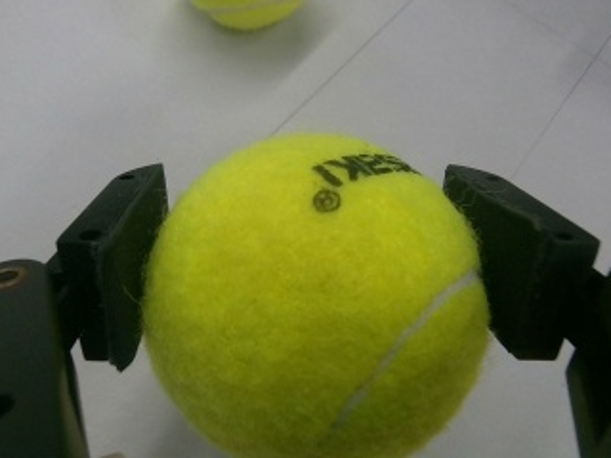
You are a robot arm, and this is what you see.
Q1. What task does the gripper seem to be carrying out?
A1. Picking up a tennis ball

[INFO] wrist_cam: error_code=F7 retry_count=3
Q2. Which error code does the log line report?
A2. F7

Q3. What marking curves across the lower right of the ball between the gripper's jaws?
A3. A pale, curved seam line runs across it.

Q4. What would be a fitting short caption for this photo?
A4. Tennis ball between black gripper jaws

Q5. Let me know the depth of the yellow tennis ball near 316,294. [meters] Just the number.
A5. 0.067

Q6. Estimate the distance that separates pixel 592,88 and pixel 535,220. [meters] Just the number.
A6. 0.180

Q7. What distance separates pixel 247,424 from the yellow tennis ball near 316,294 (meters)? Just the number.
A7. 0.026

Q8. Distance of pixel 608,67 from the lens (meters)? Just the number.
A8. 0.225

